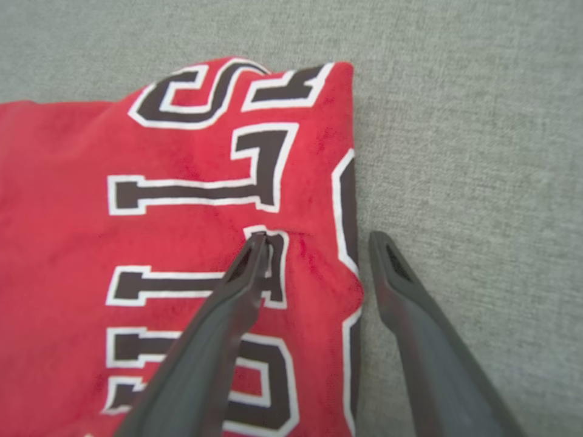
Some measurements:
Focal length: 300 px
Camera-to-point at <261, 19> range, in cm? -> 13.6 cm
From the camera's viewpoint, is the point at <484, 306> closer in than the point at <408, 75>? True or false? -> true
So how far is the point at <373, 399> from the point at <408, 75>, in cm? -> 11.2 cm
Quick one: depth of the point at <268, 221>, in cm? -> 9.7 cm
Would you say the point at <373, 399> sits under 20 cm away from the camera? True or false? -> true
Distance from the point at <268, 221> to the point at <484, 306>, in cm? -> 7.0 cm
What distance is the point at <256, 241> from the camera at, in cm? -> 9.3 cm
Work out how far the point at <518, 402> is from the camera's viewpoint. Report lengths in cm. -> 7.8 cm
